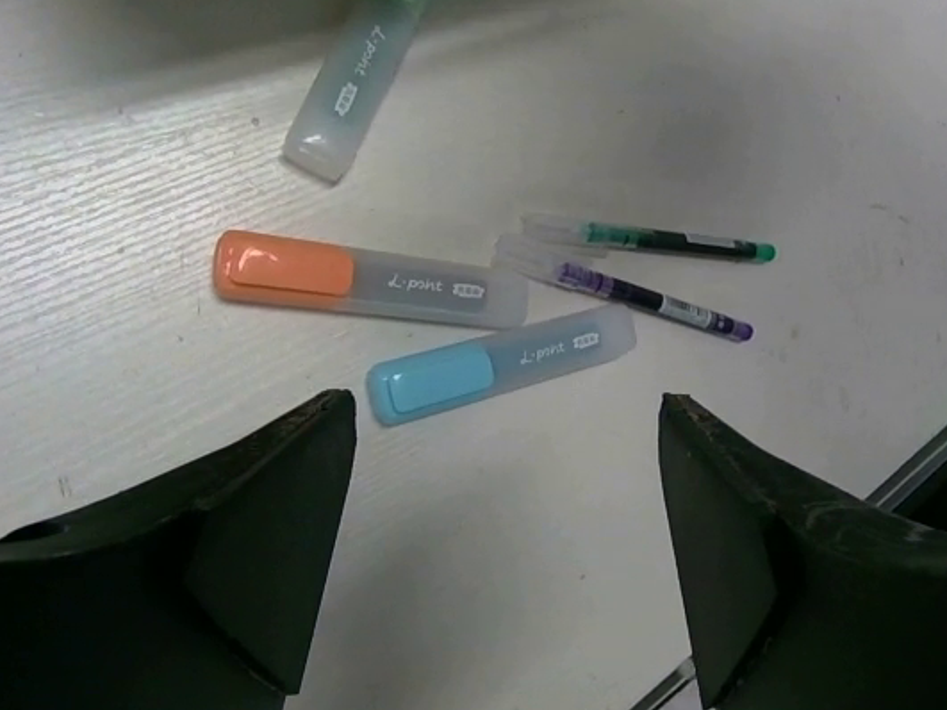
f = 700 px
Looking down the gripper's axis, the fingertips are behind the green pen located at (548,229) by 144 millimetres.
Seen from the wrist camera, the mint-green highlighter is offset from the fingertips by 60 millimetres left.
Relative to the camera, the mint-green highlighter sits at a depth of 256 millimetres.
